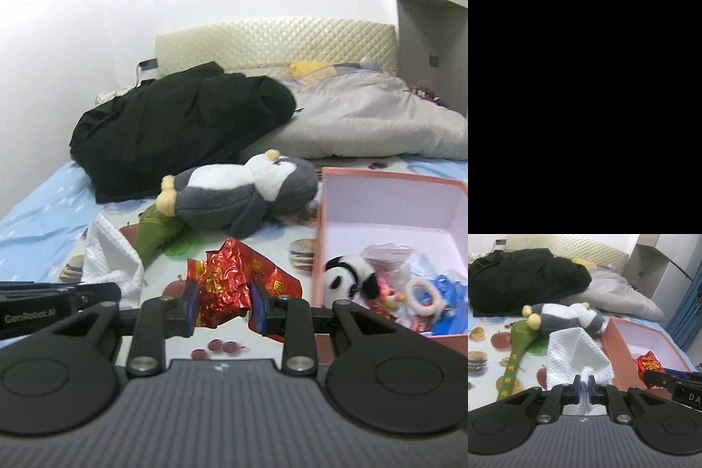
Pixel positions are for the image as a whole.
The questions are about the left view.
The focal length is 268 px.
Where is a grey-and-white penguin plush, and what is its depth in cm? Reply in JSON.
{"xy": [240, 194], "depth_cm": 48.6}
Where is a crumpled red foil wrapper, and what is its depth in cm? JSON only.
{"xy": [226, 285], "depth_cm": 14.1}
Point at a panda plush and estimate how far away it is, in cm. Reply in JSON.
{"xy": [348, 279], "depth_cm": 31.8}
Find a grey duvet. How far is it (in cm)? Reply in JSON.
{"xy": [381, 122], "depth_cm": 62.1}
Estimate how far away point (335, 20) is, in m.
1.324
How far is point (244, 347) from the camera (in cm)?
32.6
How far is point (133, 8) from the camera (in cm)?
155.4
